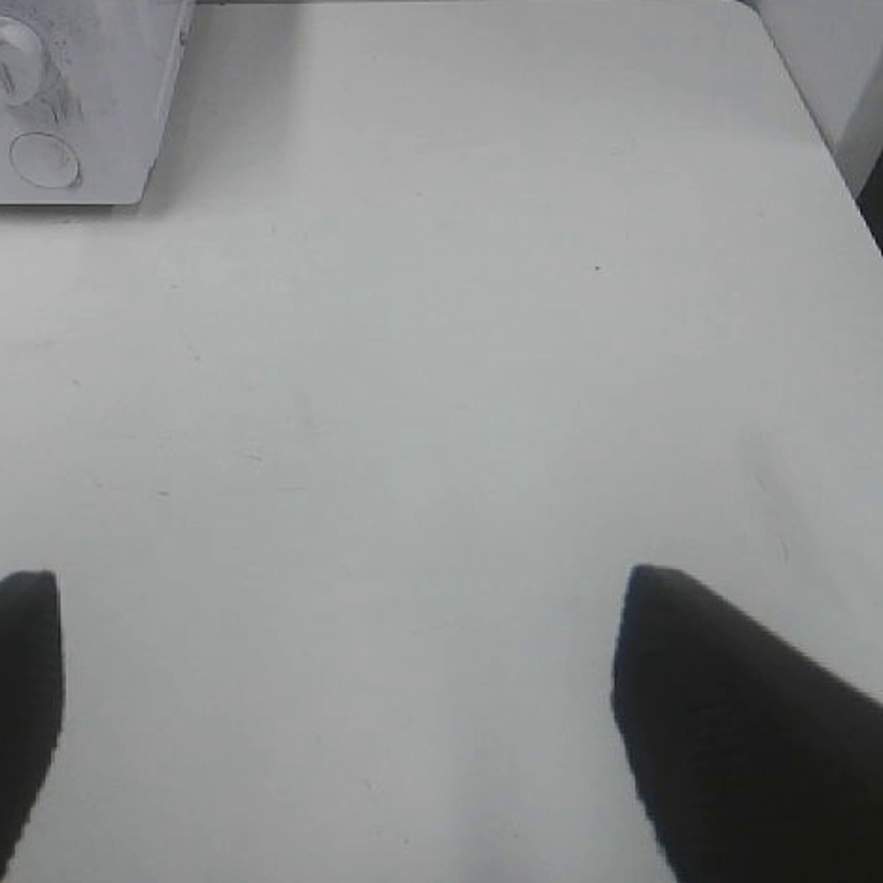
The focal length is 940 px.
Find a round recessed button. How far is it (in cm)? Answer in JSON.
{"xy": [46, 163], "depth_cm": 50.1}
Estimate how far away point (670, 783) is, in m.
0.106
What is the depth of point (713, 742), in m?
0.096
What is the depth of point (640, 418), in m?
0.442
